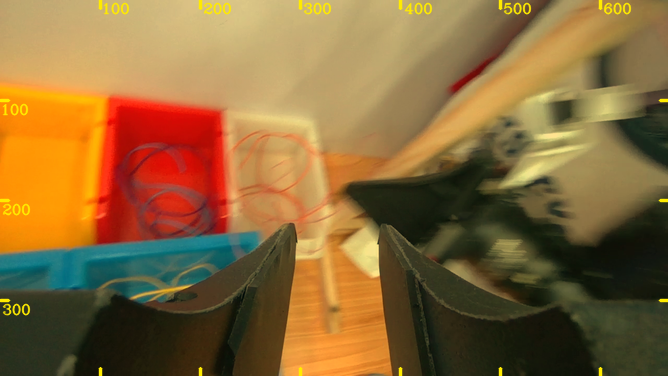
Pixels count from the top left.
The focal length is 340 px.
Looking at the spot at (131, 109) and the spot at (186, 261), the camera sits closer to the spot at (186, 261).
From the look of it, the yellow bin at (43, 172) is 37.2 centimeters from the camera.
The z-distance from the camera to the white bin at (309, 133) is 45.9 centimeters.
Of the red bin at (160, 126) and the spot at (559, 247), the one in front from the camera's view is the spot at (559, 247).
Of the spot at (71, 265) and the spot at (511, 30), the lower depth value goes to the spot at (71, 265).
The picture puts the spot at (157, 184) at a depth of 41.5 centimeters.
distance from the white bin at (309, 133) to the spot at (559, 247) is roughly 32.4 centimeters
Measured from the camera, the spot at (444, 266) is 23.3 centimeters away.
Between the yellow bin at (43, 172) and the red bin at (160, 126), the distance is 13.2 centimeters.
